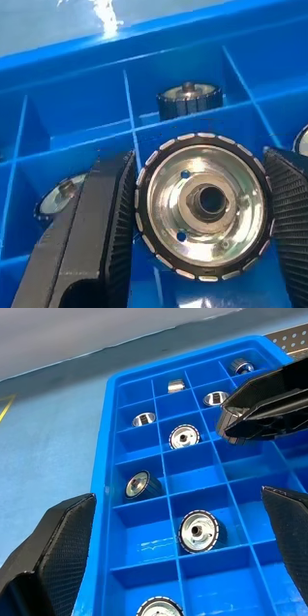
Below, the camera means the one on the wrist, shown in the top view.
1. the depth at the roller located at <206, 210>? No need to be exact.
Roughly 9 cm
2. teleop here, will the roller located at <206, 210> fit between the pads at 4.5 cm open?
Yes
